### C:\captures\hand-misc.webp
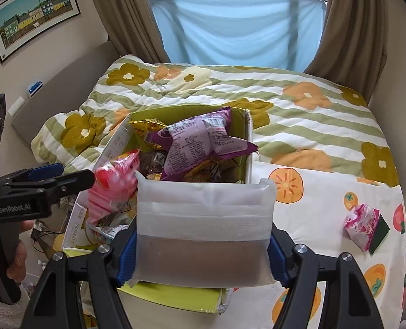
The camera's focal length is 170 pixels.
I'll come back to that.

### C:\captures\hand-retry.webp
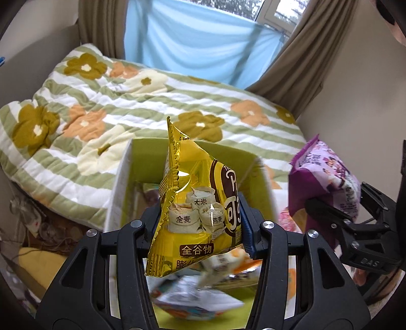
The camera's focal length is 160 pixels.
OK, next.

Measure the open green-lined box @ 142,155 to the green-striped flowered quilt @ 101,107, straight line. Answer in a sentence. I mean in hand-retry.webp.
The open green-lined box @ 142,155 and the green-striped flowered quilt @ 101,107 sit about 640 mm from each other.
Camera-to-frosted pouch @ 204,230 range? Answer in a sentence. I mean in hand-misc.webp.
The depth of the frosted pouch @ 204,230 is 89 mm.
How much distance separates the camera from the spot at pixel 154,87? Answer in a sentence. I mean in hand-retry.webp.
Seen from the camera, the spot at pixel 154,87 lies at a depth of 842 mm.
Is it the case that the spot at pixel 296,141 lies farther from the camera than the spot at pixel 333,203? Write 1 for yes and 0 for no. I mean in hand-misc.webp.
1
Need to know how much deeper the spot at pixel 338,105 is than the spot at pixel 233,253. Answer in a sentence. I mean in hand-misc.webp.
Seen from the camera, the spot at pixel 338,105 lies further off than the spot at pixel 233,253 by about 622 mm.
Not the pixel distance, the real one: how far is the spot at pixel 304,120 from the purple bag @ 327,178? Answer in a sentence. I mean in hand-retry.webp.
Between the spot at pixel 304,120 and the purple bag @ 327,178, the distance is 1424 mm.
